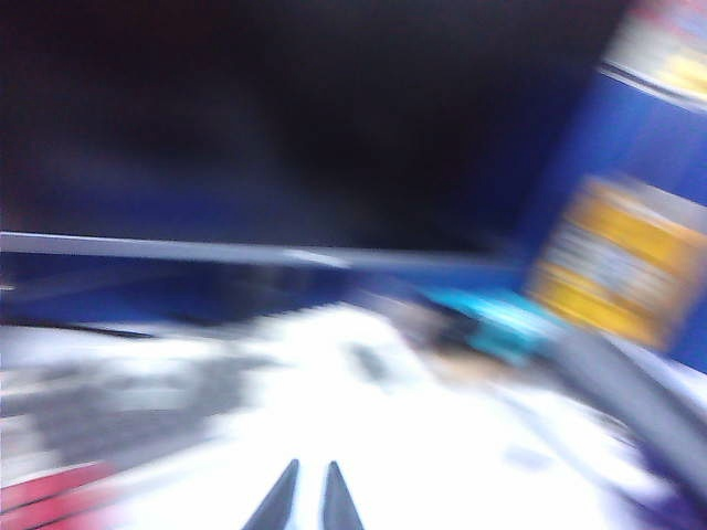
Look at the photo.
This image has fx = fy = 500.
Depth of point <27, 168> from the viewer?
About 0.360 meters
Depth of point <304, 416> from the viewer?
About 0.500 meters
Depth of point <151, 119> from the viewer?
About 0.382 meters
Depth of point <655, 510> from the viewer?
About 0.520 meters
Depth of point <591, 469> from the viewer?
About 0.589 meters
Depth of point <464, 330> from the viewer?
About 0.694 meters
